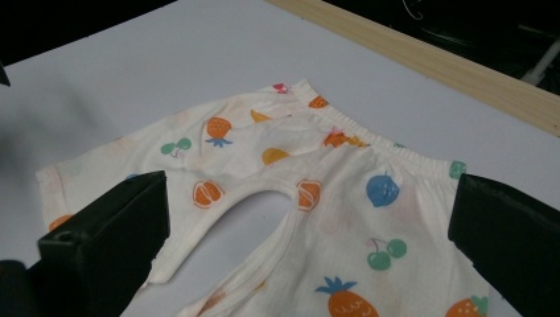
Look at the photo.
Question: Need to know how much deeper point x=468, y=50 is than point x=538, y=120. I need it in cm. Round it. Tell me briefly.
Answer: The gap is 111 centimeters.

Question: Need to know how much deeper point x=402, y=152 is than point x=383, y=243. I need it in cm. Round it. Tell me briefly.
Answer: The gap is 4 centimeters.

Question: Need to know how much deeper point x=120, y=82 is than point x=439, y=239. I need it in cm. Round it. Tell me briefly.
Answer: The gap is 14 centimeters.

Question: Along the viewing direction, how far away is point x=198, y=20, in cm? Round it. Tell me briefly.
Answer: 44 centimeters, roughly.

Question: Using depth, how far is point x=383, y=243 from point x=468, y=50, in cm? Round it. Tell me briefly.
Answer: Somewhere around 159 centimeters.

